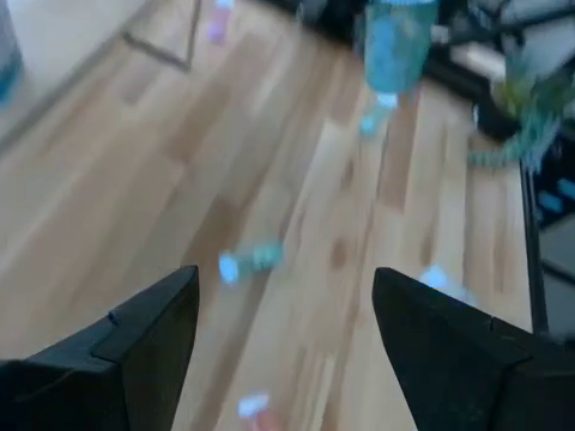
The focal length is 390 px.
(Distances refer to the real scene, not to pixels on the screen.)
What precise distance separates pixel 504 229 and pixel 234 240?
37.3cm

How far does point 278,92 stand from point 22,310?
403 millimetres

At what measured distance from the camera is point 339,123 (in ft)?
1.802

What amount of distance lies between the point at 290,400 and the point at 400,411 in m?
0.108

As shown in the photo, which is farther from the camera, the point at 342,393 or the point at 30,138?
the point at 30,138

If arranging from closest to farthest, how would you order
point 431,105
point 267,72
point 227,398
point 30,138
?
point 227,398 → point 30,138 → point 267,72 → point 431,105

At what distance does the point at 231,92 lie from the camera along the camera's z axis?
514 millimetres

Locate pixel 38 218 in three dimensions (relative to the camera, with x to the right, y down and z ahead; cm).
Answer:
(-23.5, 0.3, 34.8)

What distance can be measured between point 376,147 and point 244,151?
190mm

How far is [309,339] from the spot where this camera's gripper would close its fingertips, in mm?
284

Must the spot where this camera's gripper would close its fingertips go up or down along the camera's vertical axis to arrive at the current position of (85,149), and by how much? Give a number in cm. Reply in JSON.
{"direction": "up", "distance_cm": 9.2}

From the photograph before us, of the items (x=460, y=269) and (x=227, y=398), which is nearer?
(x=227, y=398)

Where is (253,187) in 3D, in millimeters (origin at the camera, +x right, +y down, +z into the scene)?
(-40, -32, 446)

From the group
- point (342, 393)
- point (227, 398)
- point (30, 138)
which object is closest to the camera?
point (227, 398)

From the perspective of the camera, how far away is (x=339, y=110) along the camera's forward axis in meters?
0.563

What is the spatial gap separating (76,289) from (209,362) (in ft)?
0.440

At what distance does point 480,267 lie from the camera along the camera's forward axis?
49.1 centimetres

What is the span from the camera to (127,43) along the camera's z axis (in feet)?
1.641

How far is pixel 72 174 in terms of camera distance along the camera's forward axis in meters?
0.382

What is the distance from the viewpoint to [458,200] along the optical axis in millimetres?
542

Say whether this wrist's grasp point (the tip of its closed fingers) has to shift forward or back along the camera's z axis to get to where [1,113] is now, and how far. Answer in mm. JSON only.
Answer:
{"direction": "forward", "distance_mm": 119}

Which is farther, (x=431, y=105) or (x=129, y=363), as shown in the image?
(x=431, y=105)

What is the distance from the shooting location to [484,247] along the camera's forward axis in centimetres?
51.2

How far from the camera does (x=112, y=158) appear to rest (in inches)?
15.98

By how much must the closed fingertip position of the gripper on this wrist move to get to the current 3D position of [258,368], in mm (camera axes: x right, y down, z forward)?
(-29, 117, 235)

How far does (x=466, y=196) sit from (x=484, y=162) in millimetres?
87

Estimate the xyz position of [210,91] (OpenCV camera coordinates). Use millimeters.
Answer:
(-102, -163, 503)
